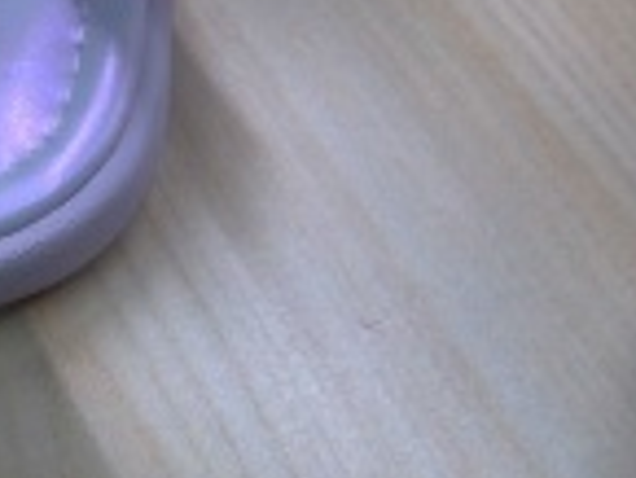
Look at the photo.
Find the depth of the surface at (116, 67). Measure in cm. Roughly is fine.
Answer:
roughly 10cm
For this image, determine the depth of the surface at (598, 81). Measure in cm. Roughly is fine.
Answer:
roughly 13cm
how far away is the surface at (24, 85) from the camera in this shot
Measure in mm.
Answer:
roughly 102mm
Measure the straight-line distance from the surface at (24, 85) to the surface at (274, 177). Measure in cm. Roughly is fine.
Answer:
roughly 3cm
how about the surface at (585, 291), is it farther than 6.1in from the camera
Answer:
nope
